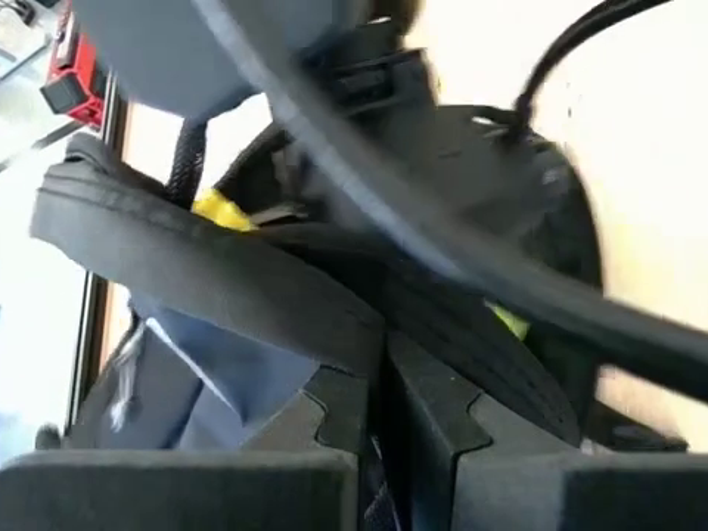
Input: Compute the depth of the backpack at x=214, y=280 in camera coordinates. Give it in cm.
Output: 9.4
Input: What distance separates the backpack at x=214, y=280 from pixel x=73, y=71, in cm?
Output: 196.2
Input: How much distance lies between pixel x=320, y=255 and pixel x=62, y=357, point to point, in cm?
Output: 218.6
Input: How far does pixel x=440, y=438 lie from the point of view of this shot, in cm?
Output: 6.4
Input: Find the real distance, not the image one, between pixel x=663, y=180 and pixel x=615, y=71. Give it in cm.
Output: 8.3
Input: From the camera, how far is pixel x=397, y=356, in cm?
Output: 9.0
